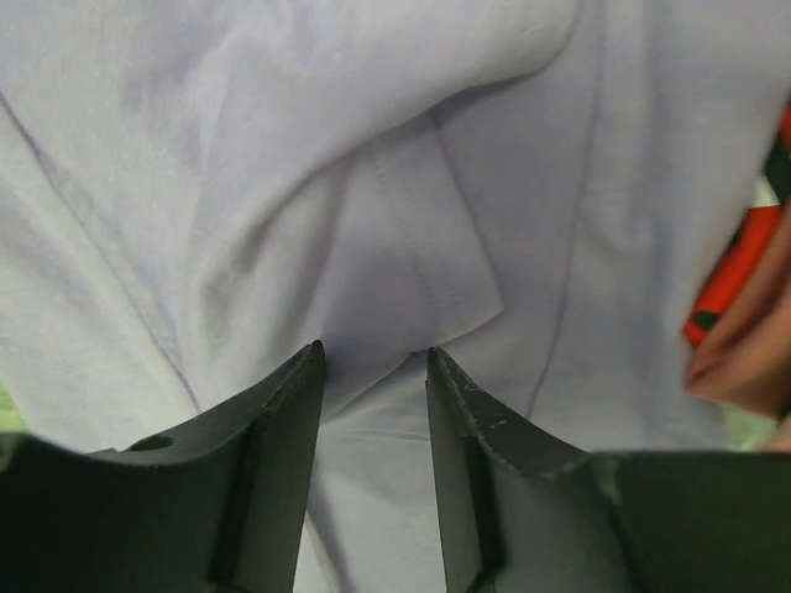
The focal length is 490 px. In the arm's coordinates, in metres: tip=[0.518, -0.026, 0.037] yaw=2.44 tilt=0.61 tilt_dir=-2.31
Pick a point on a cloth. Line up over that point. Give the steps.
Cloth: pixel (240, 182)
Spot straight below the gripper: (375, 336)
Offset right in the picture ≈ -0.042 m
Offset up in the picture ≈ 0.051 m
Picture right, in the arm's axes = (cos(yaw), sin(yaw)) = (cos(2.44), sin(2.44)) = (-0.764, 0.645)
Picture up, in the arm's axes = (-sin(yaw), cos(yaw)) = (-0.645, -0.764)
Move = offset right · picture right + offset up · picture up = -0.042 · (-0.764, 0.645) + 0.051 · (-0.645, -0.764) = (-0.001, -0.066) m
Target = tip + move = (0.518, -0.026) + (-0.001, -0.066) = (0.517, -0.092) m
Length of the move = √((-0.001)² + (-0.066)²) = 0.066 m
Lined up already (within 0.02 m)? 0.066 ≥ 0.02, so no
